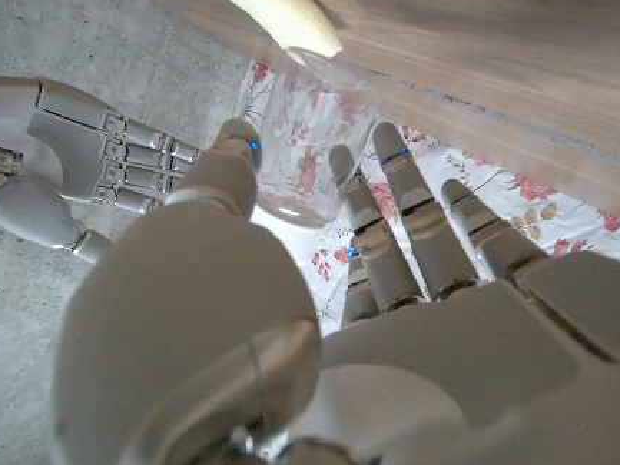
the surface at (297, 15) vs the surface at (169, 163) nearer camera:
surface at (297, 15)
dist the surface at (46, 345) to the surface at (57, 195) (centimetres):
89.3
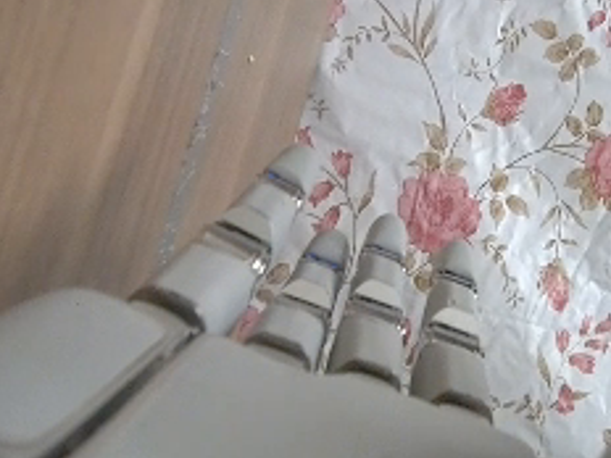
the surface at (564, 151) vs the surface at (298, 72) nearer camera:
surface at (298, 72)
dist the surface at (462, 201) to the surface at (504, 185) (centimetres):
4.5
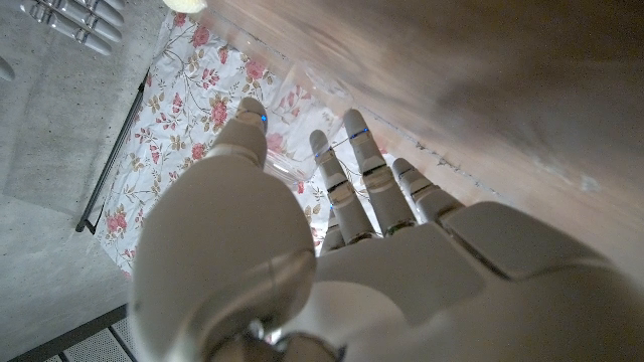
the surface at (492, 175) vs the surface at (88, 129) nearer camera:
surface at (492, 175)
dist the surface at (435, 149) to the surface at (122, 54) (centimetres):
95.0
